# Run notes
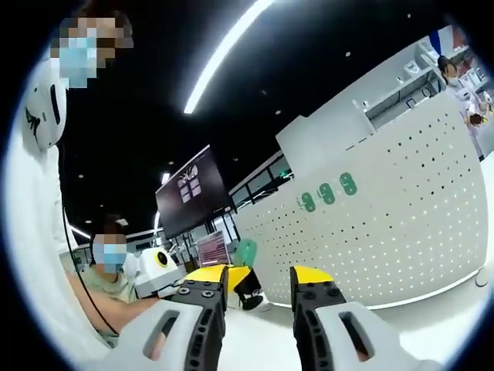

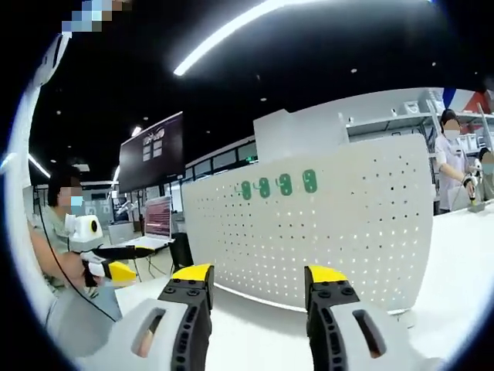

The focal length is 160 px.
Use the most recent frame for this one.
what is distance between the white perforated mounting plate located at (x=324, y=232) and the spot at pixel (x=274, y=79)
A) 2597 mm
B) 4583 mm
A
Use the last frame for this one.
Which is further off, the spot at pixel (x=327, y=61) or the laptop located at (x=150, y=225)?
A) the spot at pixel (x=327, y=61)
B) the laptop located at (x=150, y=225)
A
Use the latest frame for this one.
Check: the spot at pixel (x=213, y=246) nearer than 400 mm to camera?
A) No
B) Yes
A
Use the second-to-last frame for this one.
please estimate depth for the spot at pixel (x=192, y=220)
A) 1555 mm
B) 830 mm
B
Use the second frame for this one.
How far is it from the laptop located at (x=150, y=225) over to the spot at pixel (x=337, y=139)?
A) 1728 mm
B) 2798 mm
B
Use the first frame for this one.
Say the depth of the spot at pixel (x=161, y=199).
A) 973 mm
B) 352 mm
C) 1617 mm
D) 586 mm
A
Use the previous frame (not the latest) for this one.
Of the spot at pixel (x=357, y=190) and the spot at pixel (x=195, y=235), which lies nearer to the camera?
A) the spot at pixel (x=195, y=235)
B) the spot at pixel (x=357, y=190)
B
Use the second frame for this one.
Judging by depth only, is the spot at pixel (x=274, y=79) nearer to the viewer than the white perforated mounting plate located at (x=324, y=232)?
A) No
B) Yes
A
